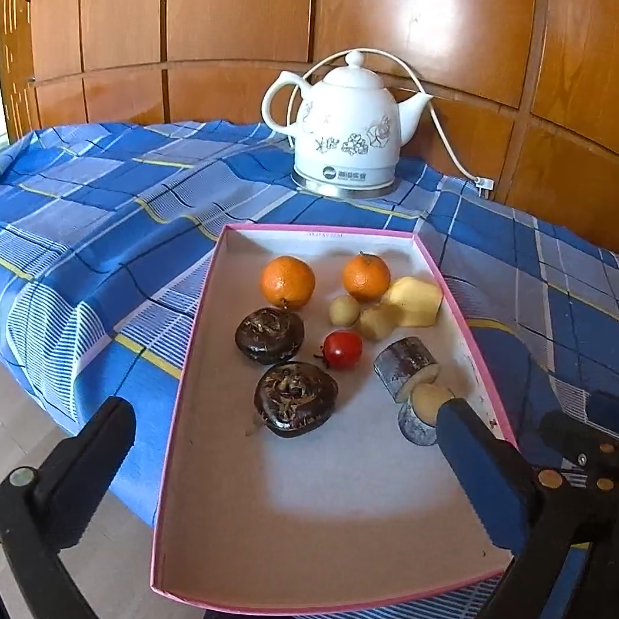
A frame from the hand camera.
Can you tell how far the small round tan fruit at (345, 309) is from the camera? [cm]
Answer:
26.4 centimeters.
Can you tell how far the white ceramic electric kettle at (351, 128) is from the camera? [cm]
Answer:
41.4 centimeters.
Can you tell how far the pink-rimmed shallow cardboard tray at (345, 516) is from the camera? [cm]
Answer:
16.3 centimeters.
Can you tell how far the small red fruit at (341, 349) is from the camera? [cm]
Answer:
23.3 centimeters.
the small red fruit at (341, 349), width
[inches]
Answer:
1.1 inches.
